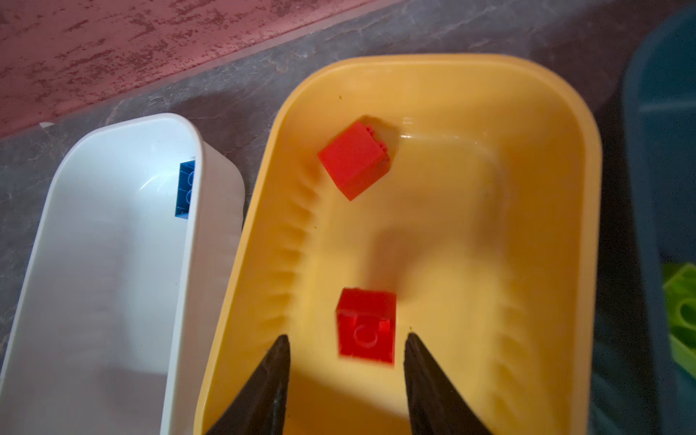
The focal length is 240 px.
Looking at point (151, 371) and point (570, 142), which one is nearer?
point (570, 142)

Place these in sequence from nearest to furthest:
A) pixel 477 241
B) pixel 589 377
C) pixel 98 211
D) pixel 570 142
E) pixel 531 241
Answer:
pixel 589 377 < pixel 570 142 < pixel 531 241 < pixel 477 241 < pixel 98 211

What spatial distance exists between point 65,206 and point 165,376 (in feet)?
0.538

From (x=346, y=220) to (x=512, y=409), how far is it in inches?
5.48

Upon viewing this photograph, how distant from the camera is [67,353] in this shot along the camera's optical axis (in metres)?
0.206

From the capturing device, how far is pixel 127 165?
237mm

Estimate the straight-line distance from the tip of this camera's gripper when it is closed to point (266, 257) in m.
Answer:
0.082

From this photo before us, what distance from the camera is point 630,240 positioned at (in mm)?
94

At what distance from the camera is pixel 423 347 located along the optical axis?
0.085 m

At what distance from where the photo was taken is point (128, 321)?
0.235m

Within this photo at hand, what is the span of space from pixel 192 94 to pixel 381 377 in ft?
1.067

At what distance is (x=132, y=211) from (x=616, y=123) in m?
0.373

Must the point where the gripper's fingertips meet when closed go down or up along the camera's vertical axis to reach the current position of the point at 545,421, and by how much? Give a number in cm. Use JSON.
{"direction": "down", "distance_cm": 3.1}

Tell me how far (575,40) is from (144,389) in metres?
0.432

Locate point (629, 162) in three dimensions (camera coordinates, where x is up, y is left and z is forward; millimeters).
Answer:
(18, -114, 97)

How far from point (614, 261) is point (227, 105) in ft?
1.028

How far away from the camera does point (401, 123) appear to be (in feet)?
0.595

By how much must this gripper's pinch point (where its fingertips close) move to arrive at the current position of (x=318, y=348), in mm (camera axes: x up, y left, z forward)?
(-44, 18, 85)

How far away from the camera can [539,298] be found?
0.388 feet

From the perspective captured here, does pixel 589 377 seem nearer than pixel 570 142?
Yes

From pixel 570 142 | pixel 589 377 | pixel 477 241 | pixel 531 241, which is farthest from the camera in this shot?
pixel 477 241

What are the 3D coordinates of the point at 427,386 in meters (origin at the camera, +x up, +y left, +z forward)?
(-0.046, -0.024, 0.068)

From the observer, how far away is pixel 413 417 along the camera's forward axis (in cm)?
8.1

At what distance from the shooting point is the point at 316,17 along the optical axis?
265 mm

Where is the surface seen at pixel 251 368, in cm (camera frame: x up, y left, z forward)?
(-9.4, 5.9, 15.6)

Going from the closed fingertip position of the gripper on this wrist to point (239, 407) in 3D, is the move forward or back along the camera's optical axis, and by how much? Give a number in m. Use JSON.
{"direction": "back", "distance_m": 0.032}

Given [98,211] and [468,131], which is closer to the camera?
[468,131]
